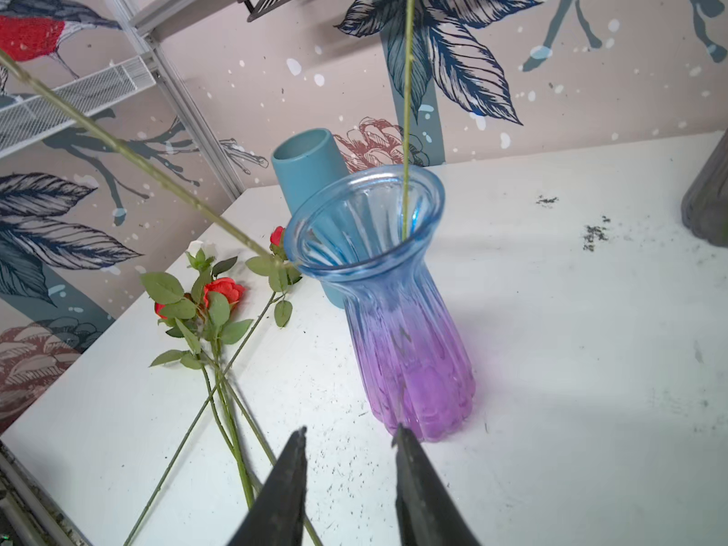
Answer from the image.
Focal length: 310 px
Along the optical axis, the surface at (x=68, y=230) is offset behind the surface at (x=427, y=473) by 53.4 centimeters.
The distance from the camera to the surface at (x=420, y=305) comes out to 20.1 centimeters.
The distance from the camera to the surface at (x=180, y=335) comes out to 46.0 centimeters.
